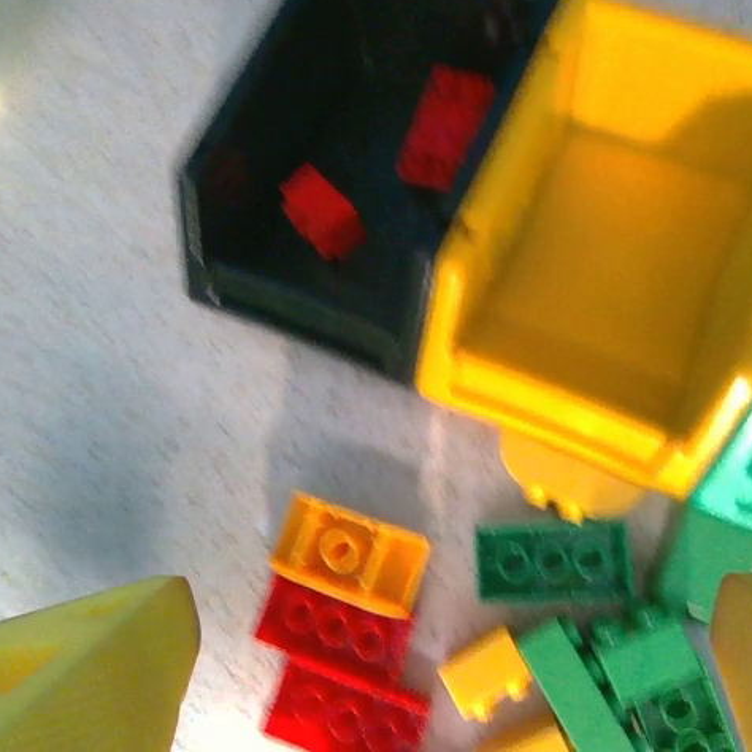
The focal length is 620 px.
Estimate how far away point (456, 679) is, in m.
0.242
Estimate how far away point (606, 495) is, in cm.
25.4
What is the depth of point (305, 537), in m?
0.252
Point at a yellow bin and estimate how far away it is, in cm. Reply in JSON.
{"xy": [621, 256], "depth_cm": 30.8}
